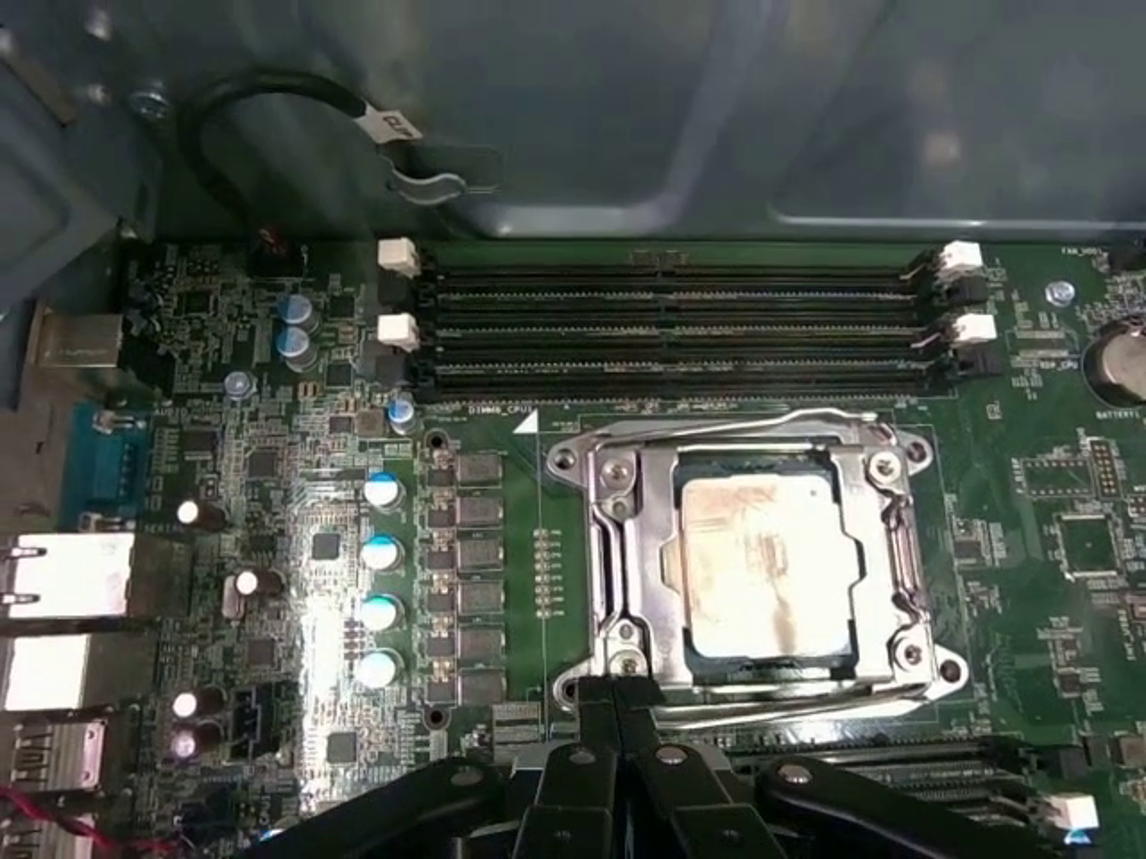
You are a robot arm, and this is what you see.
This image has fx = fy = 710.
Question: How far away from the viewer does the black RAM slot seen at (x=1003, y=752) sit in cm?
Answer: 16.7 centimeters.

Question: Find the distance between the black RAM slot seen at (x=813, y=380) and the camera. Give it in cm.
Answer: 19.1 centimeters.

